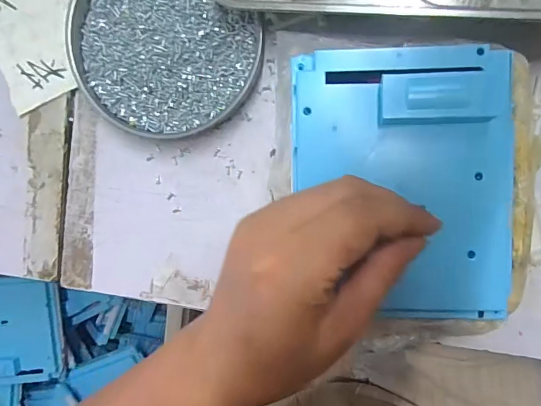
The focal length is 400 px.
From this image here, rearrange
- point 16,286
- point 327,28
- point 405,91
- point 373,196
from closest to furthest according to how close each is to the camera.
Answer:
point 373,196
point 405,91
point 327,28
point 16,286

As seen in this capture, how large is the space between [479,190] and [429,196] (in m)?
0.027

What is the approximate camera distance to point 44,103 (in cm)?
32.3

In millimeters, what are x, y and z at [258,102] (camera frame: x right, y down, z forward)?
(-8, -74, 300)

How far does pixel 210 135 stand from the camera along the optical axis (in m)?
0.309

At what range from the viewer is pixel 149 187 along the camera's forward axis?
0.321m

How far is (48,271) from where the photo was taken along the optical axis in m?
0.336

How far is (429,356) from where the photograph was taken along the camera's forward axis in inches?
12.98

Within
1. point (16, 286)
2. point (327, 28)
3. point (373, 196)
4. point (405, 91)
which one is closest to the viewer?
point (373, 196)

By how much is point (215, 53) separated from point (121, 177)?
12.0cm

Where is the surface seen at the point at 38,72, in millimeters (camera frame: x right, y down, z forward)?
(-175, -99, 327)

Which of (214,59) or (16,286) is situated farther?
(16,286)

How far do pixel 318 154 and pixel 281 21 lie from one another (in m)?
0.113

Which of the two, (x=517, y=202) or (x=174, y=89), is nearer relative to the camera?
(x=517, y=202)

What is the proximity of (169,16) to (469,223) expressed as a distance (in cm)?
25.1

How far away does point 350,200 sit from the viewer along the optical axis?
164mm

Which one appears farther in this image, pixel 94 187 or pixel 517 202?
pixel 94 187

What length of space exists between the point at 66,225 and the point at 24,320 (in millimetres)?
400

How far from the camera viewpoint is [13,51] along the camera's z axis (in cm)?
33.0

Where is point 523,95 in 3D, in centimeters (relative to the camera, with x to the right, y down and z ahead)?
(15.4, -6.5, 23.0)

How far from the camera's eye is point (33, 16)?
32.6 cm

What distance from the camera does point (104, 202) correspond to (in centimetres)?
33.1

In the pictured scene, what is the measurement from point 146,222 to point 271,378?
19.1 cm
